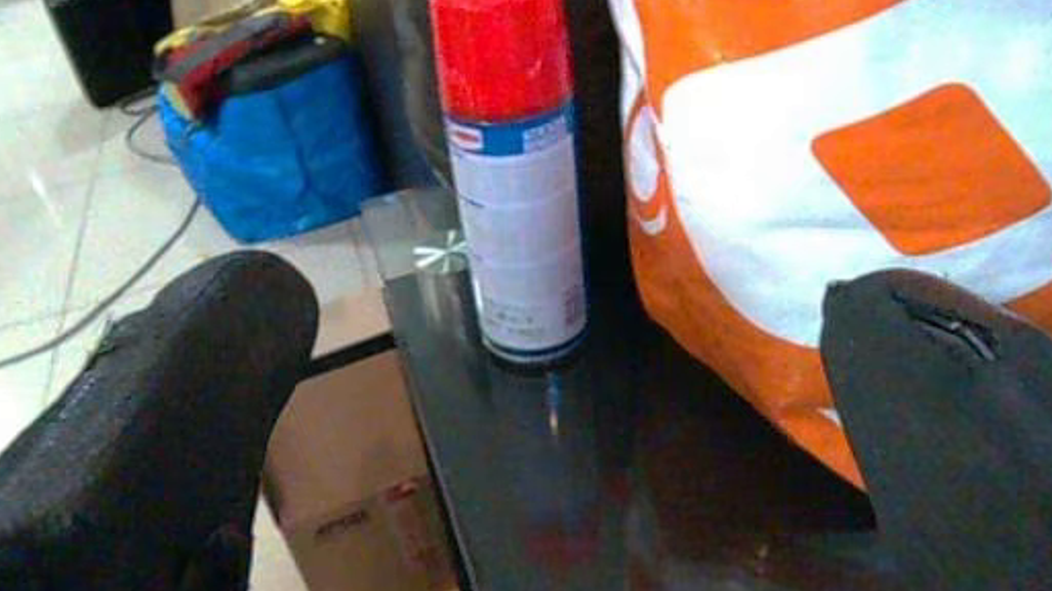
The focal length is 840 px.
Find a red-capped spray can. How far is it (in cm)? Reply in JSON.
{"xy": [509, 167], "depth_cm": 37.2}
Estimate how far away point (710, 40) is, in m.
0.286
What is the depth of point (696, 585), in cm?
34.8
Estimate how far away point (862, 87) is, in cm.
25.1
